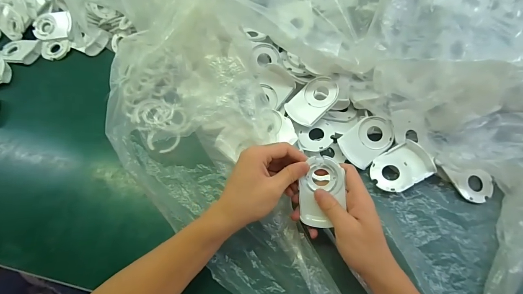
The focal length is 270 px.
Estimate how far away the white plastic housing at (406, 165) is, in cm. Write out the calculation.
Edge pixels: (376, 186), (429, 154)
Physical span ≈ 8.6 cm
Span in pixels = √((429 − 376)² + (186 − 154)²) = 62 px
Depth = focal length × physical span / span in pixels = 270 × 8.6 / 62 = 37.5 cm
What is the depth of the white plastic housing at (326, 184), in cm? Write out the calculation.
Edge pixels: (321, 156), (323, 228)
Physical span ≈ 8.7 cm
Span in pixels = √((323 − 321)² + (228 − 156)²) = 72 px
Depth = focal length × physical span / span in pixels = 270 × 8.7 / 72 = 32.6 cm
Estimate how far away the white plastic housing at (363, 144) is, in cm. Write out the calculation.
Edge pixels: (346, 158), (387, 122)
Physical span ≈ 8.1 cm
Span in pixels = √((387 − 346)² + (158 − 122)²) = 55 px
Depth = focal length × physical span / span in pixels = 270 × 8.1 / 55 = 39.8 cm
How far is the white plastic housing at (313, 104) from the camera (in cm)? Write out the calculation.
Edge pixels: (293, 120), (334, 81)
Physical span ≈ 8.8 cm
Span in pixels = √((334 − 293)² + (120 − 81)²) = 57 px
Depth = focal length × physical span / span in pixels = 270 × 8.8 / 57 = 41.7 cm
